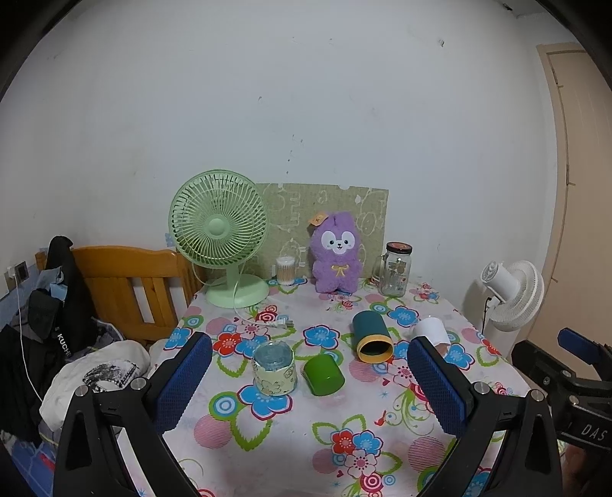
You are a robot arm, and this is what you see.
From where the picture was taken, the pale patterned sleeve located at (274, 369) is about 29.6 centimeters away.
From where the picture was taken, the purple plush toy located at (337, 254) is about 61.2 centimeters away.
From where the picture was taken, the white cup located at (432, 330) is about 37.8 centimeters away.
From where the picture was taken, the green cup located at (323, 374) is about 31.1 centimeters away.
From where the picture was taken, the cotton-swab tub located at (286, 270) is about 66.7 centimeters away.
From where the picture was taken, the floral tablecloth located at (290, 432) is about 26.0 centimeters away.
